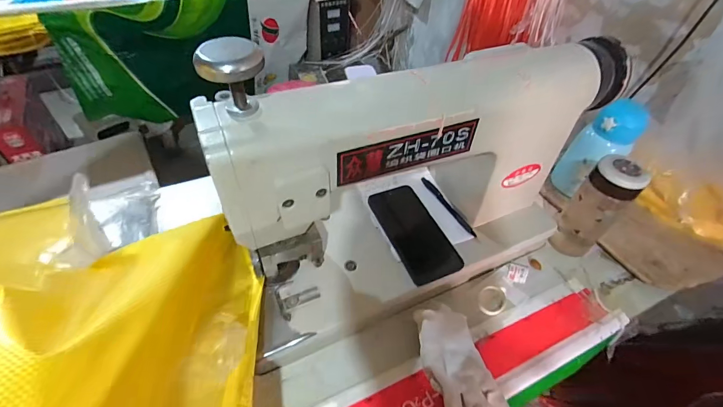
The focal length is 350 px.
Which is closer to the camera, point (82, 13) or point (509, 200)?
point (509, 200)

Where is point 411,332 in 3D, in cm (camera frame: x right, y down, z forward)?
(6.6, 17.1, 47.0)

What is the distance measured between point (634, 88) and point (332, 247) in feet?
2.61

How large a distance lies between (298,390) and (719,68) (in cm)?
93.6

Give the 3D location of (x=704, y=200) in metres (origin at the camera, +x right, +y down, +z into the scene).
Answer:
(0.615, -0.005, 0.635)

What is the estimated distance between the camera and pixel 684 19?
703mm

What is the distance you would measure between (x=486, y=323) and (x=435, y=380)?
0.12 metres

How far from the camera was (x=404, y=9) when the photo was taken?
1497 millimetres

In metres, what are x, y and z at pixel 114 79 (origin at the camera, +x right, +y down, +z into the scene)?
(-1.020, -0.511, 1.462)

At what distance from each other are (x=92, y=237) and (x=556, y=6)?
1077 mm

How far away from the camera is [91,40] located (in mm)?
1303

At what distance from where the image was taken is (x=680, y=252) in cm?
58.1

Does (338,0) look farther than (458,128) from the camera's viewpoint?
Yes

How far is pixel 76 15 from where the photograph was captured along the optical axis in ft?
3.99

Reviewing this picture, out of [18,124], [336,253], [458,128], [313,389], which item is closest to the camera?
[458,128]

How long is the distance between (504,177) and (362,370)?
0.32 meters

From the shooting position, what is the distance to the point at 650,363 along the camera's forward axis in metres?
1.05

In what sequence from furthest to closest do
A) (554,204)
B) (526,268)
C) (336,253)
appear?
(554,204) → (526,268) → (336,253)

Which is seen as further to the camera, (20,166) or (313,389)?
(20,166)

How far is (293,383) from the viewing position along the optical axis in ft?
1.45

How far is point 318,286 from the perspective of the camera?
1.542 feet

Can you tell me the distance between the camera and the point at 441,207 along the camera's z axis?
0.56m

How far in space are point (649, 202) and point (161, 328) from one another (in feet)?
2.53
